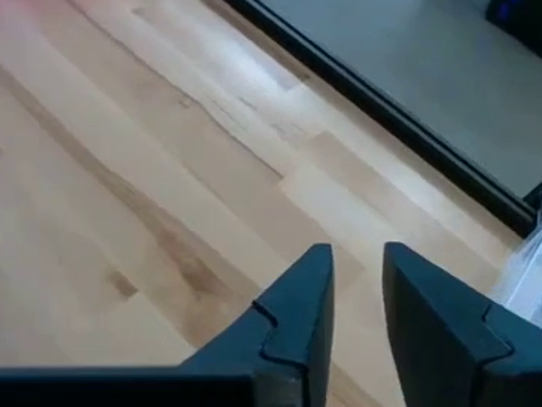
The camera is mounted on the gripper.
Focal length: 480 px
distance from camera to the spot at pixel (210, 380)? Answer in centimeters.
4 cm
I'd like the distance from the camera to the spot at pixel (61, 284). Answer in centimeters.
31 cm
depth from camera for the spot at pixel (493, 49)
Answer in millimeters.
2286 mm
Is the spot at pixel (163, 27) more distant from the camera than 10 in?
yes
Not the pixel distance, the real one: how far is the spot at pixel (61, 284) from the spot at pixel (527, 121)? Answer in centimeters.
215 cm
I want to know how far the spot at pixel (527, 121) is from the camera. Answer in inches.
79 in
